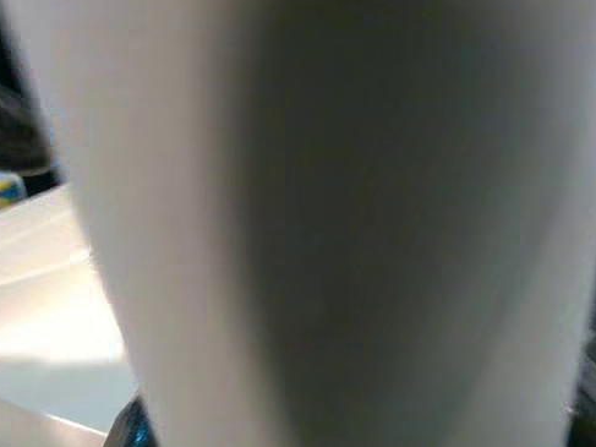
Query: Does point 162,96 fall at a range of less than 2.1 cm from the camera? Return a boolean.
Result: False
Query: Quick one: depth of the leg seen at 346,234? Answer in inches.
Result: 1.7
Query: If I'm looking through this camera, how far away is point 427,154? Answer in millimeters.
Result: 43
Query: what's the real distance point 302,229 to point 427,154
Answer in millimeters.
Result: 13
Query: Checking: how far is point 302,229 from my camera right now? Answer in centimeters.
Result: 4.4
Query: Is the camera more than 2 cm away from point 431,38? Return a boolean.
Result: True
